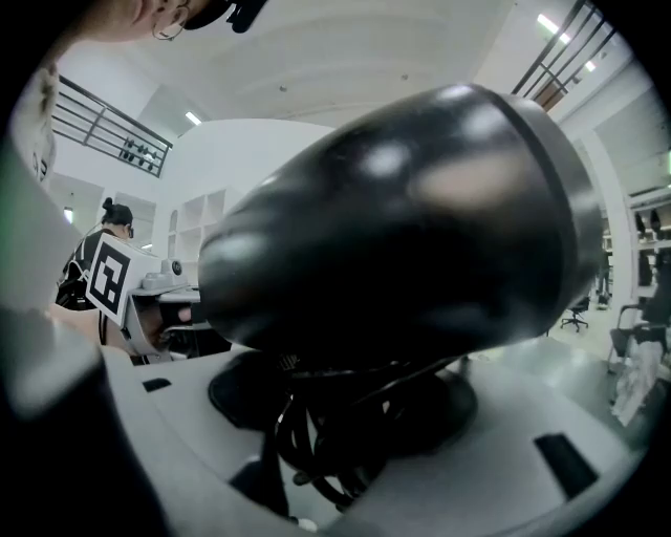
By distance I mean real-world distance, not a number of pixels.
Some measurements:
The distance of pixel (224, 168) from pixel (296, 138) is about 2.9 feet.
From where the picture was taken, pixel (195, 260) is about 3.9 feet away.
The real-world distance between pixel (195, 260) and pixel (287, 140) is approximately 5.0 feet.
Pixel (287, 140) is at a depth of 4.4 feet.
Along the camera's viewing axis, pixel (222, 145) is 4.6 feet out.
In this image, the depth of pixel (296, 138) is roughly 4.4 feet.
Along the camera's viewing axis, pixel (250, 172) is 4.5 feet out.
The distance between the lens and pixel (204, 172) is 4.7 feet.
